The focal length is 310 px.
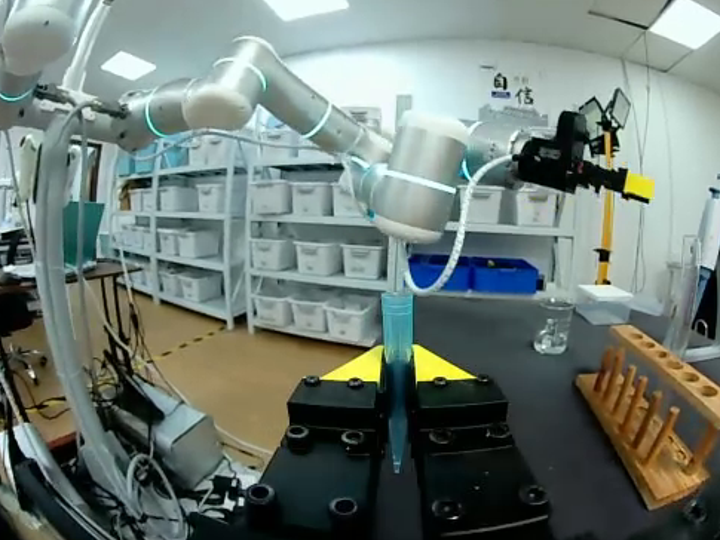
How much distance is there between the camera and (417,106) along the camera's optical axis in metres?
2.308

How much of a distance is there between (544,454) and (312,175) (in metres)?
2.631

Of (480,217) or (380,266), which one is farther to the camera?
(380,266)

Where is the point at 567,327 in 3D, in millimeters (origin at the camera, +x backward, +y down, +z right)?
(-418, 102, 328)

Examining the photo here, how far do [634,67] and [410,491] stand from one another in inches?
136.23

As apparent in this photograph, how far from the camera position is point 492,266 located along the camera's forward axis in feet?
6.564

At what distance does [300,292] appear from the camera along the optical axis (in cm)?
250.3

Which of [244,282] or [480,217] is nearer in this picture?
[480,217]

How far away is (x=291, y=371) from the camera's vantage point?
1897mm

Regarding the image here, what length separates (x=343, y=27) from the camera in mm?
2139

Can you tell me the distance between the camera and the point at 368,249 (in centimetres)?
210.1

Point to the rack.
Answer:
(656,422)

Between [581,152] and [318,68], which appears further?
[318,68]

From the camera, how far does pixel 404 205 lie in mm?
392

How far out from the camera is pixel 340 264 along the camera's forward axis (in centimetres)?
231.7

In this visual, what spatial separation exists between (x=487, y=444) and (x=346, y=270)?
2128 millimetres

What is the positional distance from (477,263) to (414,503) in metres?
2.154

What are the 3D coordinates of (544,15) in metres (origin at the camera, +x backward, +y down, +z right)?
(-1.477, -1.928, 1.356)
